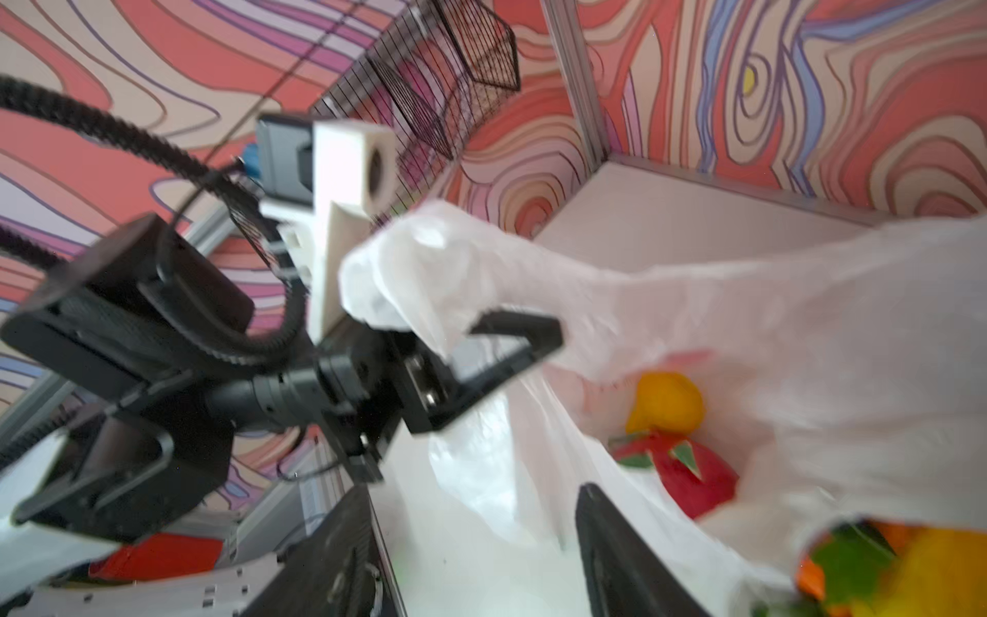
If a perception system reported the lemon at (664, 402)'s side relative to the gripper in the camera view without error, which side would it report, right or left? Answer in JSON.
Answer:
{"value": "right"}
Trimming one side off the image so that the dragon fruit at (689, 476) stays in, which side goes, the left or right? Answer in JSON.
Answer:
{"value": "left"}
